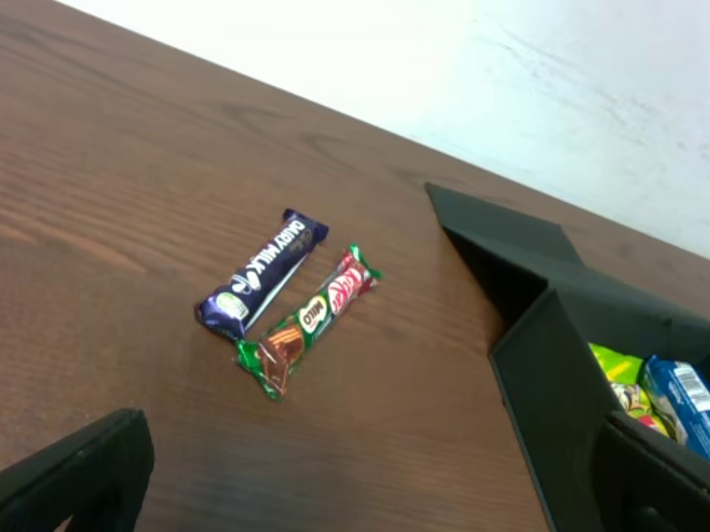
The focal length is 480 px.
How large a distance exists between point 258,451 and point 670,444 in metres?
0.21

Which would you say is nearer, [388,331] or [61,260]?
[61,260]

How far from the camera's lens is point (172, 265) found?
31.7 centimetres

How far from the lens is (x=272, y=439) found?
25.6cm

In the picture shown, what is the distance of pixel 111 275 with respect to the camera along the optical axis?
0.956ft

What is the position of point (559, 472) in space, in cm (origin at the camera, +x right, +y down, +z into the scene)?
(12.4, 12.5, 28.6)

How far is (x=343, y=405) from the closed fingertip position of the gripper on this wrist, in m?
0.20

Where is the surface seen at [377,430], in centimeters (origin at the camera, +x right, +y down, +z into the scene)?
(1.4, 9.9, 28.7)

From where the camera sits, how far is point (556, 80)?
1.972 ft

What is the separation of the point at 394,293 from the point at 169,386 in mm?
189

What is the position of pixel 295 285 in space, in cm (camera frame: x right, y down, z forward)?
(-4.3, 1.4, 34.7)

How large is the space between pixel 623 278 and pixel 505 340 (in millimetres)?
317

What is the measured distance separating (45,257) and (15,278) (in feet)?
0.07

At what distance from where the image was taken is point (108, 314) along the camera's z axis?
0.27 meters

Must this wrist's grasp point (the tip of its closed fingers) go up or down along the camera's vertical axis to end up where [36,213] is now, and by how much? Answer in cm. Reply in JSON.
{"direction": "up", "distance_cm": 6.7}

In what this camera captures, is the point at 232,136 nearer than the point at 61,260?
No

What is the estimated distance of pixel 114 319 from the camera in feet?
0.89

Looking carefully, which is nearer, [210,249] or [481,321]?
[210,249]

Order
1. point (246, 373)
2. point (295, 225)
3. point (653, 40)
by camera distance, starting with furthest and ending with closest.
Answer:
point (653, 40), point (295, 225), point (246, 373)

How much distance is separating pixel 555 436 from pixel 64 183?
1.193 ft

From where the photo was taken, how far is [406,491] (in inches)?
10.42

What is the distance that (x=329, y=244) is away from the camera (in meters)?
0.40

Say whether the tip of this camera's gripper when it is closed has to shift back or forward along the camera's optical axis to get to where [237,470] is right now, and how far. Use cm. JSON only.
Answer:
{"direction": "forward", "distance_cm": 14.2}

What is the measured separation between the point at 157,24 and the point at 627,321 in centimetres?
56.4

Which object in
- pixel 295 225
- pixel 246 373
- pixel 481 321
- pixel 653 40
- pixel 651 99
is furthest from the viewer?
pixel 651 99

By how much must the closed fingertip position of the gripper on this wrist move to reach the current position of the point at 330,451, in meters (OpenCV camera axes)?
(-0.015, 0.069, 0.170)

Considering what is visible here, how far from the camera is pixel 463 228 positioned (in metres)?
0.50
